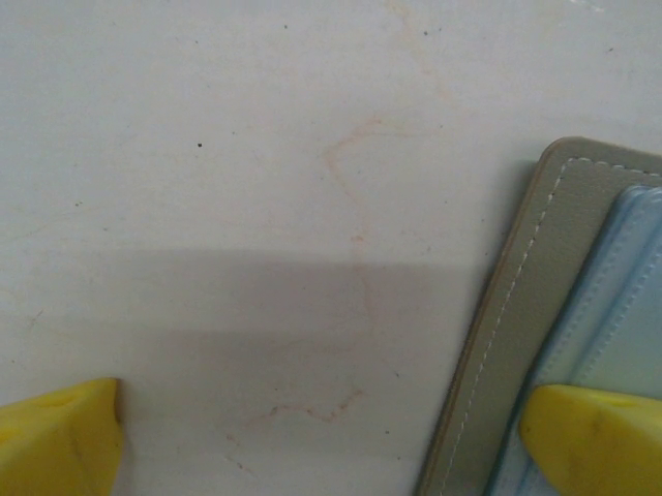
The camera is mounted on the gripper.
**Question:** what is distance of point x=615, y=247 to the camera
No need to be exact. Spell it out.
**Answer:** Three inches.

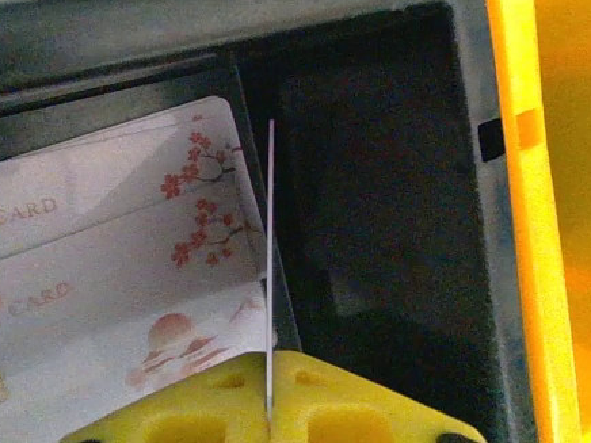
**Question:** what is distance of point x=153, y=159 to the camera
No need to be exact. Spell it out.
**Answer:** Five inches.

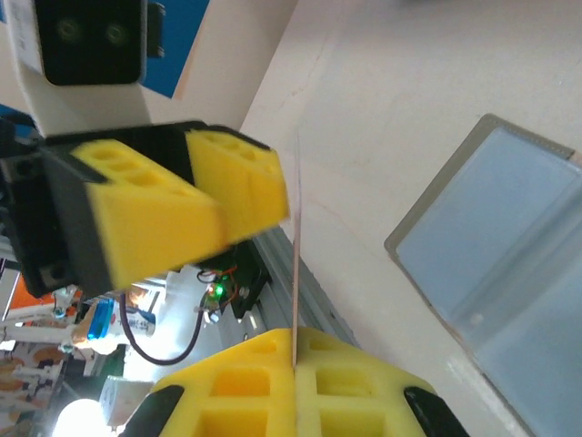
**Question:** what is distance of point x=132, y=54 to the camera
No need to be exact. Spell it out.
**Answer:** Six inches.

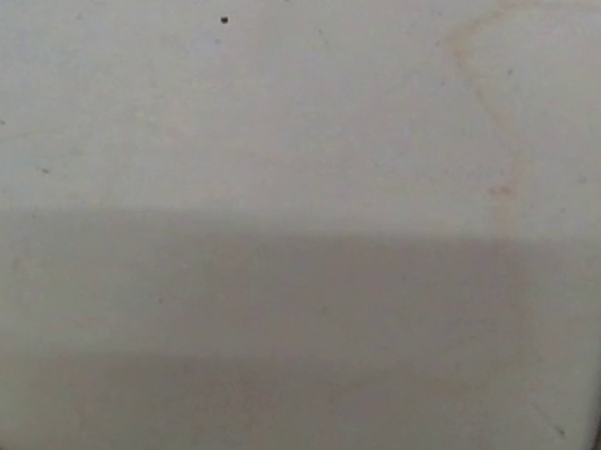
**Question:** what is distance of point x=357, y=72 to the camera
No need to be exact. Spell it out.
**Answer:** Three inches.

